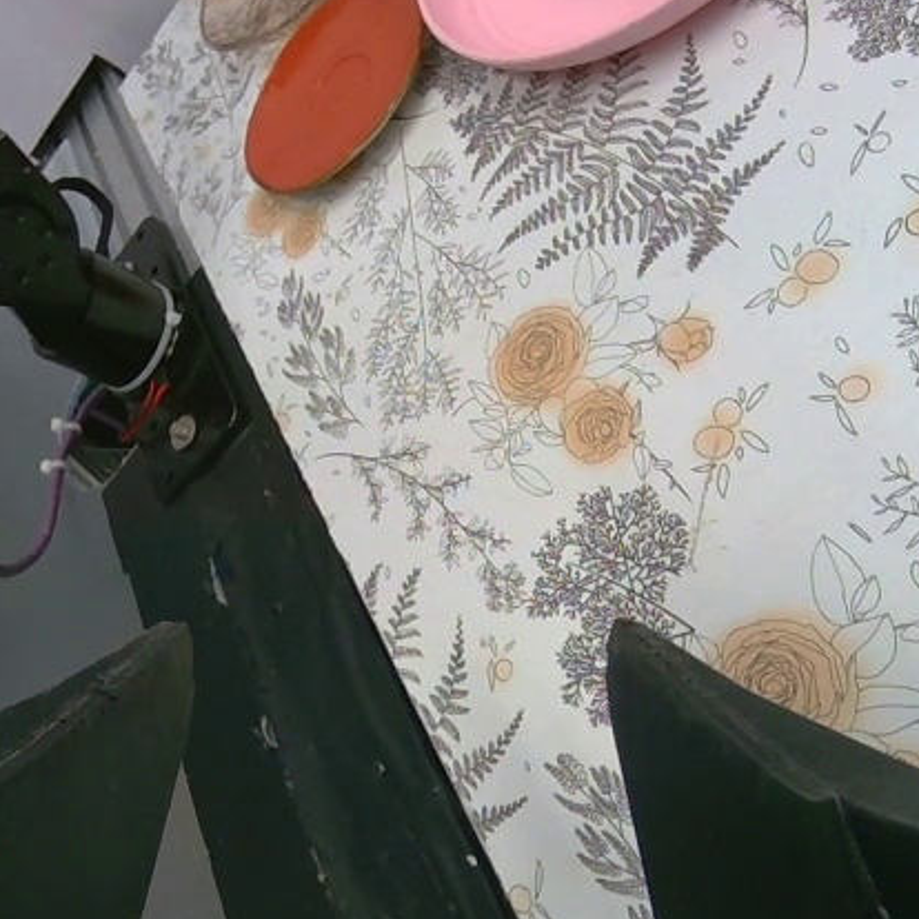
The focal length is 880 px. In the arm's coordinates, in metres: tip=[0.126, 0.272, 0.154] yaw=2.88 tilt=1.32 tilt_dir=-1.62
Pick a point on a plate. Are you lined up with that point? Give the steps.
Plate: at (531, 29)
Going straight down, the gripper lands at: (708, 734)
Offset right in the picture ≈ -0.032 m
Offset up in the picture ≈ 0.289 m
Picture right, in the arm's axes = (cos(yaw), sin(yaw)) = (cos(2.88), sin(2.88)) = (-0.966, 0.259)
Picture up, in the arm's axes = (-sin(yaw), cos(yaw)) = (-0.259, -0.966)
Move = offset right * picture right + offset up * picture up = -0.032 * (-0.966, 0.259) + 0.289 * (-0.259, -0.966) = (-0.044, -0.287) m
New position = tip + move = (0.126, 0.272) + (-0.044, -0.287) = (0.082, -0.015) m
Length of the move = sqrt((-0.044)^2 + (-0.287)^2) = 0.290 m
Lined up (within 0.02 m)? 0.290 >= 0.02, so no
